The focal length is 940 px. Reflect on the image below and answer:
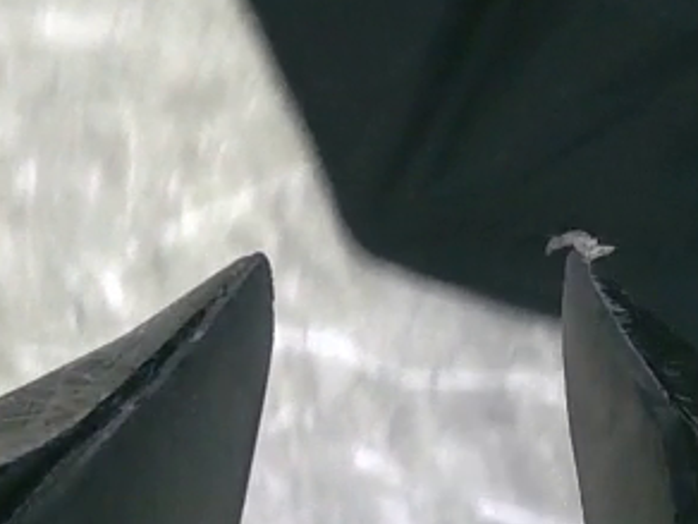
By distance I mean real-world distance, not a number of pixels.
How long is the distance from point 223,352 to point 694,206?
0.456ft

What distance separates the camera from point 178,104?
272 mm

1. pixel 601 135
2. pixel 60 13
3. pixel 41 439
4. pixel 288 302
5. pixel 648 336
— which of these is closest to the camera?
pixel 41 439

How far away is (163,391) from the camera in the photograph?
99mm

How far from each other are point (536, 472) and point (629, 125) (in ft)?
0.430

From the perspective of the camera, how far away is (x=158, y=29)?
266 millimetres

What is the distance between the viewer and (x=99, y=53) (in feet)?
0.882

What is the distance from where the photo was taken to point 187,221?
0.283 m

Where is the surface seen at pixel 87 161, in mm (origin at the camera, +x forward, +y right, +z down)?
(279, -75, -30)

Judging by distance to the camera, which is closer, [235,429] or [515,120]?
[235,429]

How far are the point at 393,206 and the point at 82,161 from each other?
0.096 meters

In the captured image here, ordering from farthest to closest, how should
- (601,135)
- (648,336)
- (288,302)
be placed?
1. (288,302)
2. (601,135)
3. (648,336)

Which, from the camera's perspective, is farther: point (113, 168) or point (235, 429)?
point (113, 168)

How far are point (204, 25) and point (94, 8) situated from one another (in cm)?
3.1

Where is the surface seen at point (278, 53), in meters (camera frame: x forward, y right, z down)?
(0.245, -0.018, -0.054)

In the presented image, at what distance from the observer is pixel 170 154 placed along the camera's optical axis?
0.277 meters

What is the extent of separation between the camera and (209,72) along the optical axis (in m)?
0.269

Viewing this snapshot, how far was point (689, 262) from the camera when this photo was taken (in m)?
0.223

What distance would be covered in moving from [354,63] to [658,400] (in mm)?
164

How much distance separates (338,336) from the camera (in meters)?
0.291

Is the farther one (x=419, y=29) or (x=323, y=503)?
(x=323, y=503)

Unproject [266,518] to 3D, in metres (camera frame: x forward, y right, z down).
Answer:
(0.311, -0.025, 0.080)

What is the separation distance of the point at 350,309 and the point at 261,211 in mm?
40
